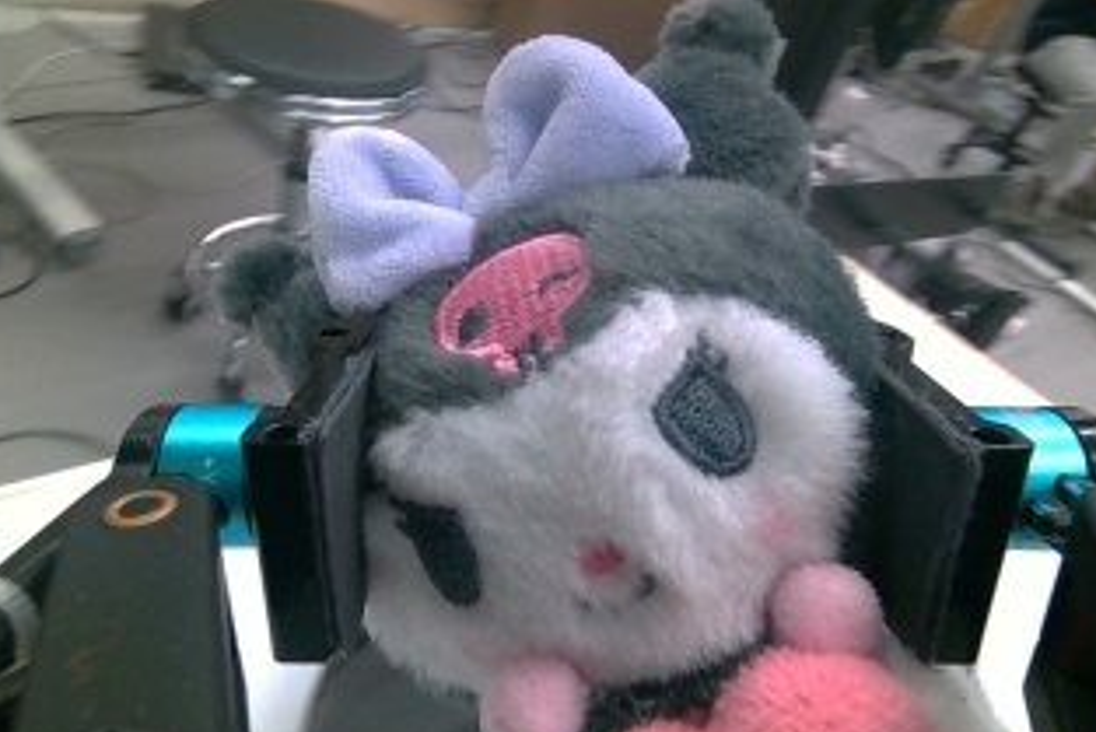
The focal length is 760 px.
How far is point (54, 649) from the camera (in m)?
0.054
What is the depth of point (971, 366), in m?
0.578
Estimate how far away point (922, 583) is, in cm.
7.9
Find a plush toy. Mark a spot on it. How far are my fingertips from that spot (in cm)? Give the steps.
Where the fingertips would meet: at (597, 411), depth ~ 11.4 cm
Plush toy: at (628, 334), depth ~ 8.1 cm
Ahead = object depth - fingertip depth = 8.1 - 11.4 = -3.3 cm
Right of the fingertips ~ 0.1 cm
Down from the fingertips ~ -1.0 cm
Distance = sqrt(ahead**2 + right**2 + down**2) = sqrt((-3.3)**2 + 0.1**2 + (-1.0)**2) = 3.4 cm
